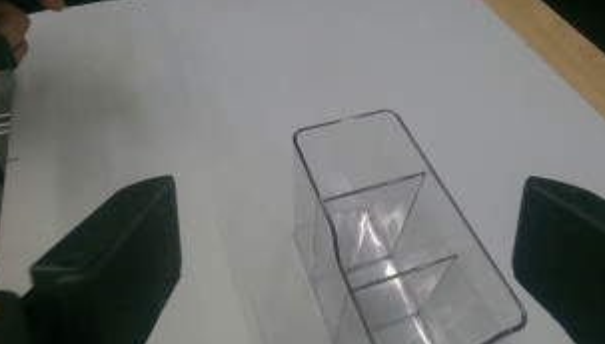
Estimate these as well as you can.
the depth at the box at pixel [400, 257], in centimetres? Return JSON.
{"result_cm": 28.9}

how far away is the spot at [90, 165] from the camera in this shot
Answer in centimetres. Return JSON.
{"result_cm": 34.0}

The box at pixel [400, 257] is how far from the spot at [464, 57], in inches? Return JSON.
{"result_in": 10.0}

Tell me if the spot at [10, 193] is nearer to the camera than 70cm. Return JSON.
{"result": true}

